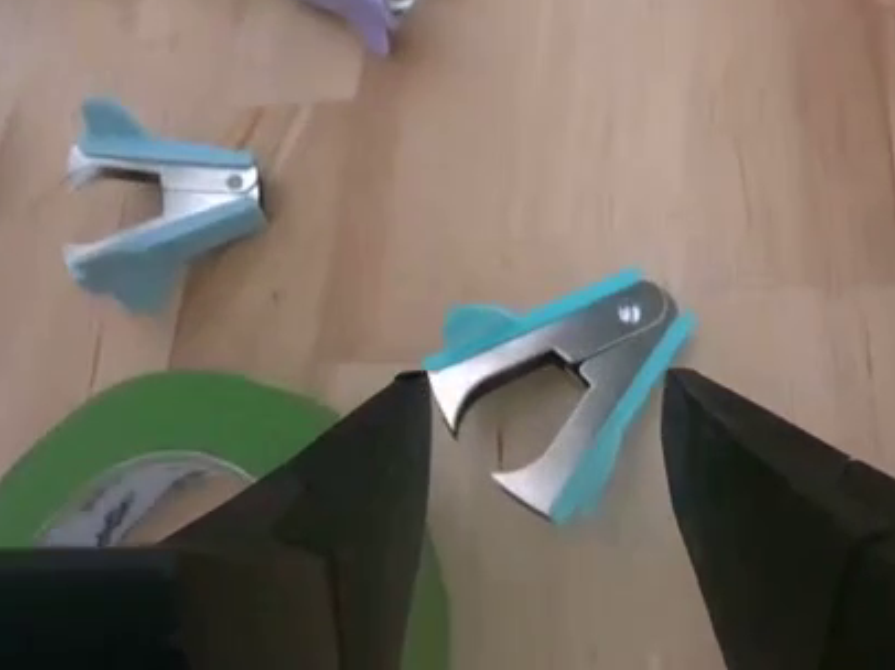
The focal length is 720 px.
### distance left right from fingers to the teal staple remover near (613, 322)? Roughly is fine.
Right by 2 cm

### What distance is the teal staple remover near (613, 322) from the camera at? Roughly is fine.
16 cm

